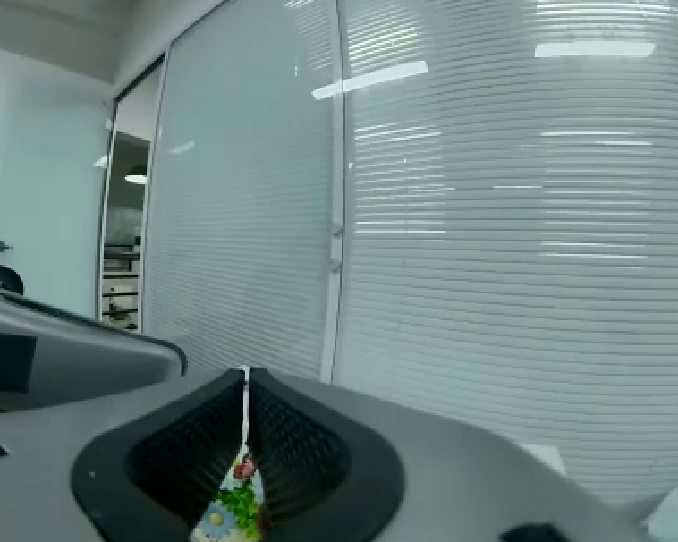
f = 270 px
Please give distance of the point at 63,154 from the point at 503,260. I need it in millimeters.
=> 2605 mm
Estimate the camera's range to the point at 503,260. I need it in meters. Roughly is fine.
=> 0.61 m
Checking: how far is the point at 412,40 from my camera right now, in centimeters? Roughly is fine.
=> 64 cm
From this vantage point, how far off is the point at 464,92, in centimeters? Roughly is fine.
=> 61 cm
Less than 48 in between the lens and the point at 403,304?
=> Yes
